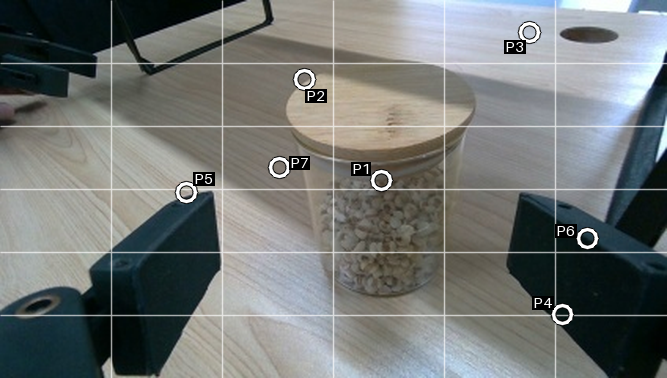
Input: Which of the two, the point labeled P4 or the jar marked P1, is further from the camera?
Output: The jar marked P1.
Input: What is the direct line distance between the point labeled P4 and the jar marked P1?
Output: About 0.058 metres.
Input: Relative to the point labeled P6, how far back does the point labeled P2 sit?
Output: About 0.269 metres.
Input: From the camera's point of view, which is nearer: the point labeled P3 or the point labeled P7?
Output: The point labeled P7.
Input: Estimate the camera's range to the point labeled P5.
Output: About 0.229 metres.
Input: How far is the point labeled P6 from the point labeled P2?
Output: About 0.306 metres.
